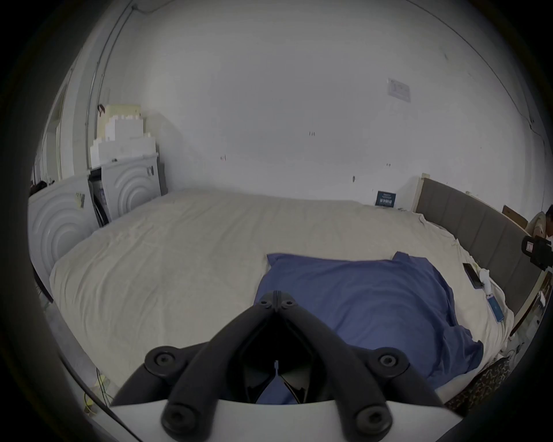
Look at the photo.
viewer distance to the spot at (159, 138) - 112.1 centimeters.
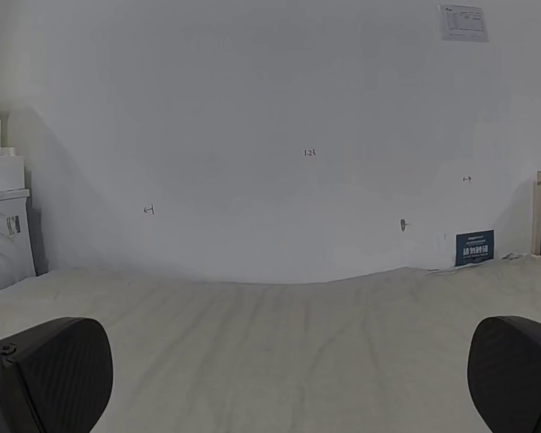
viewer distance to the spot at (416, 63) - 105.5 centimeters.
